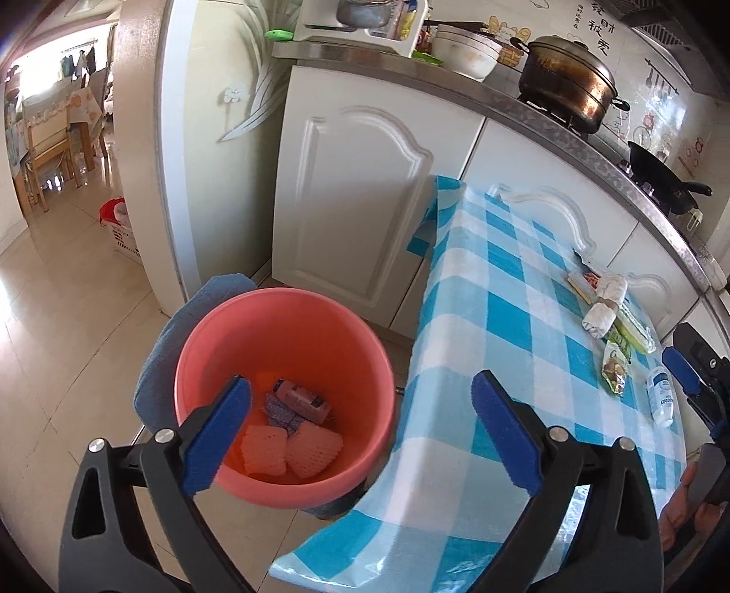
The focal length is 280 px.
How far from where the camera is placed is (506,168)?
43.8 centimetres

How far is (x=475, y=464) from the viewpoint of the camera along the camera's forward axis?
5.60 inches

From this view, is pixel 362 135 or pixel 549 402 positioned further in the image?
pixel 362 135

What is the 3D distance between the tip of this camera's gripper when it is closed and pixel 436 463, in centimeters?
7.8

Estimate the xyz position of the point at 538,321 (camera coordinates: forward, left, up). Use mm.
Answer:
(256, -190, -26)

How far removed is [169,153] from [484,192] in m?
0.583

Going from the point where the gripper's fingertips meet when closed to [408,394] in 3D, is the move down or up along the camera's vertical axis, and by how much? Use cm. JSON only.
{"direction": "down", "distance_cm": 3.9}

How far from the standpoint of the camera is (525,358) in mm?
214

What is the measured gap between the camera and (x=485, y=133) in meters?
0.411

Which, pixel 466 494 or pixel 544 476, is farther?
pixel 466 494

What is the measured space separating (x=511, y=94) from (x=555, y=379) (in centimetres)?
96.4

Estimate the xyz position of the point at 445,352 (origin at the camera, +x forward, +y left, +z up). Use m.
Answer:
(0.199, -0.063, -0.041)

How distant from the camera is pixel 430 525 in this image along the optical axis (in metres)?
0.112

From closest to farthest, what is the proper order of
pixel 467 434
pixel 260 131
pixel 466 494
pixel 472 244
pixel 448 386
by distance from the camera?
1. pixel 466 494
2. pixel 467 434
3. pixel 448 386
4. pixel 472 244
5. pixel 260 131

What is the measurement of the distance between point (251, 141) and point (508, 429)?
28.54 inches

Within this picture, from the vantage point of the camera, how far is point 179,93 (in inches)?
11.12

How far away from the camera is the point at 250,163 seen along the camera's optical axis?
2.019 ft

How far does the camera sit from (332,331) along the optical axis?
0.326m

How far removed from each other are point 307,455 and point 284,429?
0.183 feet

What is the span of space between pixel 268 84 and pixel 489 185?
0.543m

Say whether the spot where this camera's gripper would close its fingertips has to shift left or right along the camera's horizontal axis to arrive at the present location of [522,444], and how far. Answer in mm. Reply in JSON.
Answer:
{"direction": "right", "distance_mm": 49}

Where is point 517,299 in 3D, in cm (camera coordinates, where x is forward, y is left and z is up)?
(27.0, -16.9, -0.2)

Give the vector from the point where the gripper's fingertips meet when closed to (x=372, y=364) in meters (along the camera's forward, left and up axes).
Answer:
(0.162, -0.012, -0.036)

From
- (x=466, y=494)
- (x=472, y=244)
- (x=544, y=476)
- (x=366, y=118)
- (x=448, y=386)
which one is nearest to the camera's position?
(x=544, y=476)

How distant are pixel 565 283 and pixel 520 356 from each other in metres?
0.220

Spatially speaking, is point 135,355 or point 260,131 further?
point 135,355

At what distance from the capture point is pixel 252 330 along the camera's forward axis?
322mm
